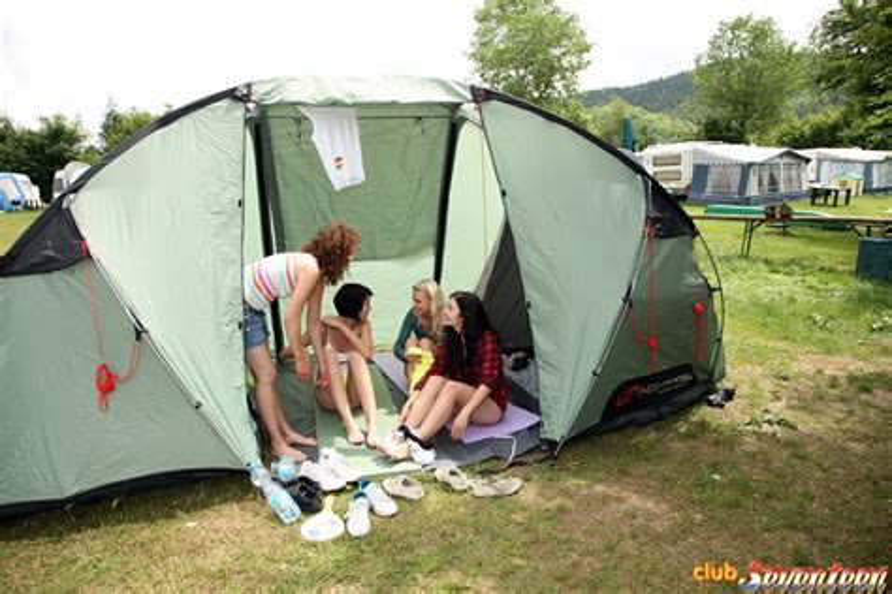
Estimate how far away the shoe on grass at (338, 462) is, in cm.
343.2
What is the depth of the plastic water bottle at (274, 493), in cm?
305.5
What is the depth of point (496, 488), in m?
3.246
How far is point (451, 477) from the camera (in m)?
3.311
